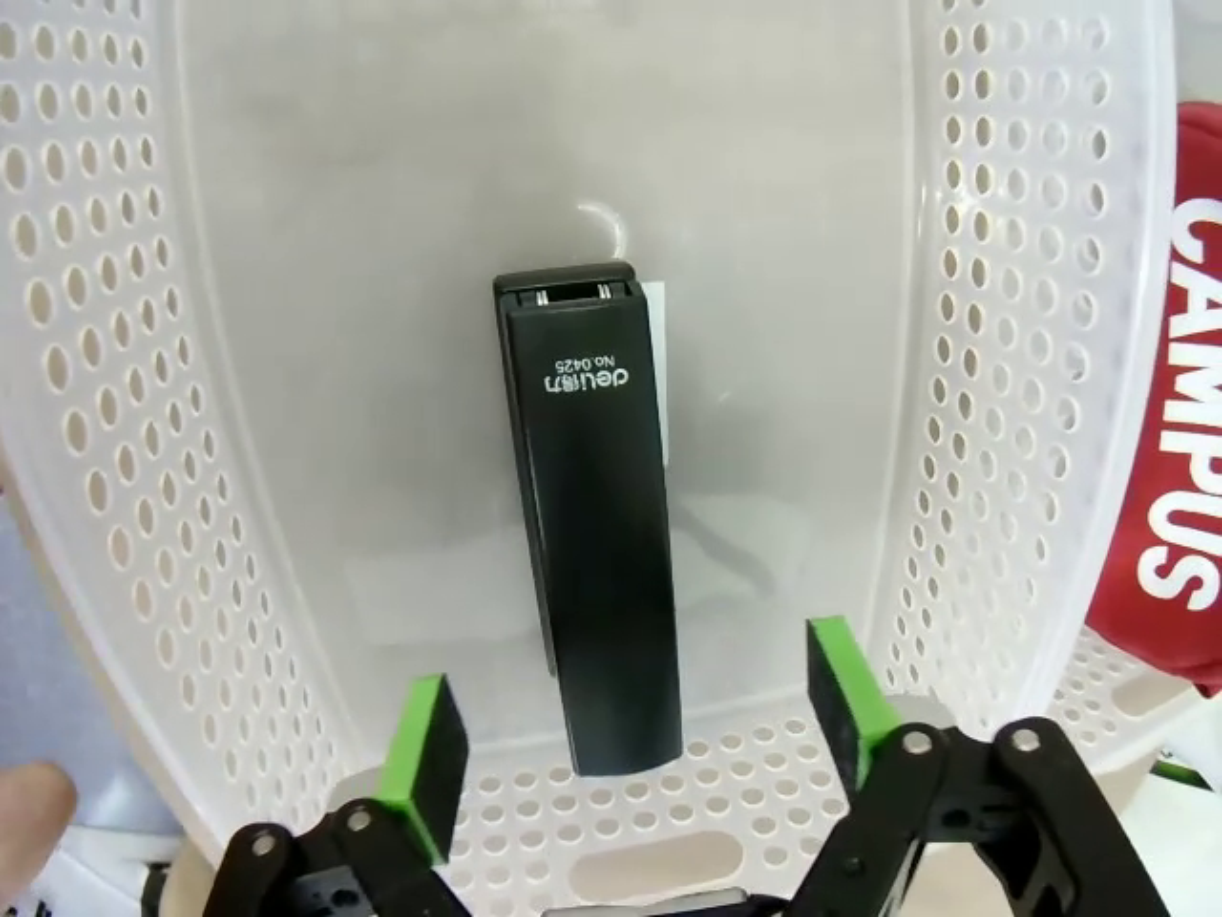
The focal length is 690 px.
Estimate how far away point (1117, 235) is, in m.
0.109
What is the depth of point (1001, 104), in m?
0.126
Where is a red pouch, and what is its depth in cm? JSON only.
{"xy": [1184, 404], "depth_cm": 17.6}
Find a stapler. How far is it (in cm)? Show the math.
Pixel: (587, 556)
Edge pixels: (528, 529), (666, 511)
Size in the image = sqrt((666 - 528)^2 + (529 - 511)^2) = 139 px
Real size: about 2.8 cm
Distance from the camera = focal length * real size / size in the image = 690 * 2.8 / 139 = 13.9 cm
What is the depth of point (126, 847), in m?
1.466
